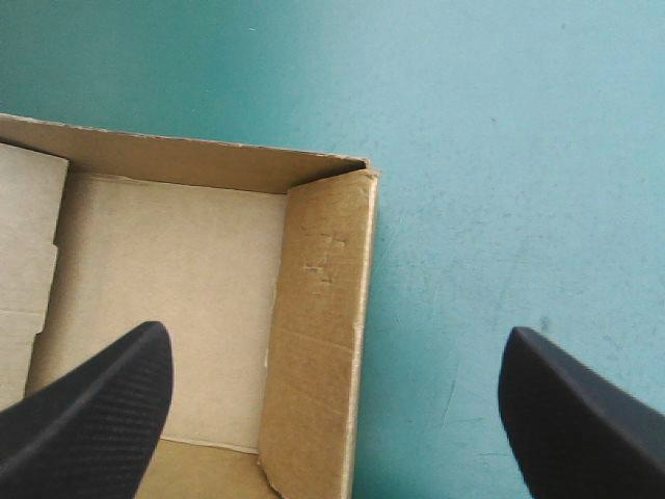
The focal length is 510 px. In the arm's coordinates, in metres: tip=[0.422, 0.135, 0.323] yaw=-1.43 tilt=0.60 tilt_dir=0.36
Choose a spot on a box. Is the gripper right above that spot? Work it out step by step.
Box: at (167, 270)
Where the gripper would land: (381, 349)
Offset right in the image: about -0.152 m
Offset up in the image: about 0.052 m
Image right, in the arm's axes = (cos(yaw), sin(yaw)) = (cos(-1.43), sin(-1.43)) = (0.140, -0.990)
Image up, in the arm's axes = (-sin(yaw), cos(yaw)) = (0.990, 0.140)
Move = offset right * image right + offset up * image up = -0.152 * (0.140, -0.990) + 0.052 * (0.990, 0.140) = (0.030, 0.158) m
New position = tip + move = (0.422, 0.135) + (0.030, 0.158) = (0.452, 0.293) m
Distance to move = sqrt(0.030^2 + 0.158^2) = 0.161 m
Lined up (within 0.02 m)? 0.161 >= 0.02, so no
